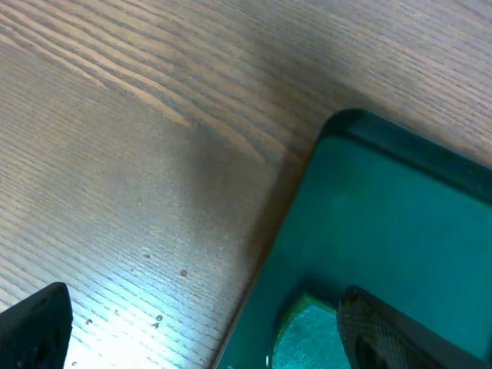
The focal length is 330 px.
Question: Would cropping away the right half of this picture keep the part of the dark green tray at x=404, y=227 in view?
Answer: No

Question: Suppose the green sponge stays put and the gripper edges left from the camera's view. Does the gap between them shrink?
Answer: No

